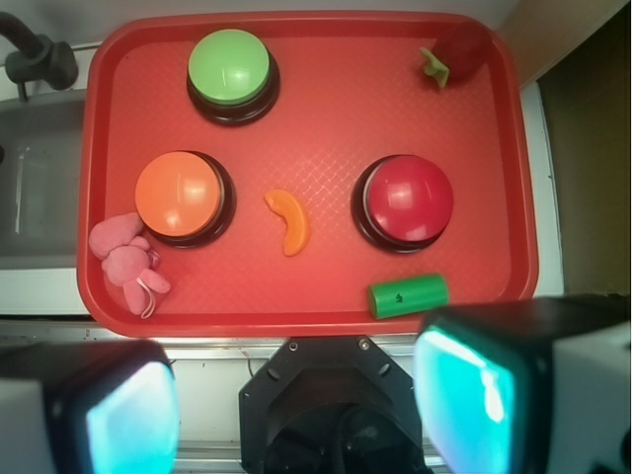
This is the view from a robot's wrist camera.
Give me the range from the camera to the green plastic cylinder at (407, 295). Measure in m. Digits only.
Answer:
0.264
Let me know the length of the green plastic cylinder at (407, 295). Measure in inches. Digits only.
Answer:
2.6
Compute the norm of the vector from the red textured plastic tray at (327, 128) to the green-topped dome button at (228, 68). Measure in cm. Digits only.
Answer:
10.2
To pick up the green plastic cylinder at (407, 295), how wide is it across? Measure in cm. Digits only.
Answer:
2.9
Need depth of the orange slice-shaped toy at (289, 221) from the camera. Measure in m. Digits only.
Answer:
0.291
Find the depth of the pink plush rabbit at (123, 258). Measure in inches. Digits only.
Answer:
10.4
